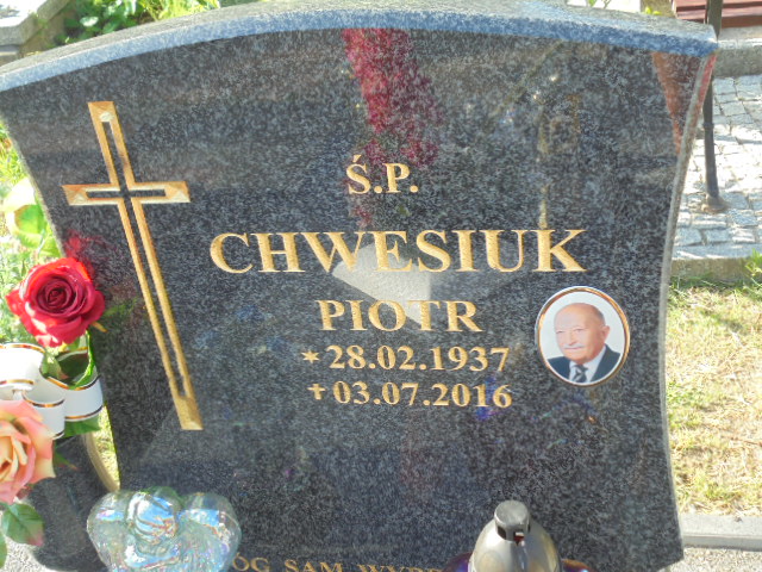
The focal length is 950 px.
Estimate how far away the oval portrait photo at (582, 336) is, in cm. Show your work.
Endpoints: (582, 287), (582, 385)
Physical size ~ 9.5 cm
Size in the image = 385 - 287 = 98 px
Depth = focal length * physical size / size in the image = 950 * 9.5 / 98 = 92.1 cm
